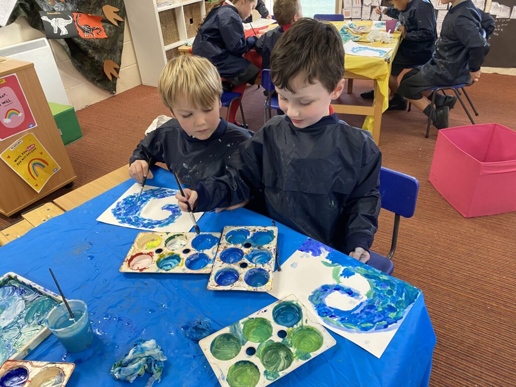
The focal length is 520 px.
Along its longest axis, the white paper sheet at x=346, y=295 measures twenty-seven centimetres.
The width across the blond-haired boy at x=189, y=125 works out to twenty-nine centimetres.
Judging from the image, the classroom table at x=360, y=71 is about one hundred one centimetres long.
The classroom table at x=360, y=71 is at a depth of two hundred forty-three centimetres.
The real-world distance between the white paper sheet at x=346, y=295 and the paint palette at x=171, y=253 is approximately forty-one centimetres.
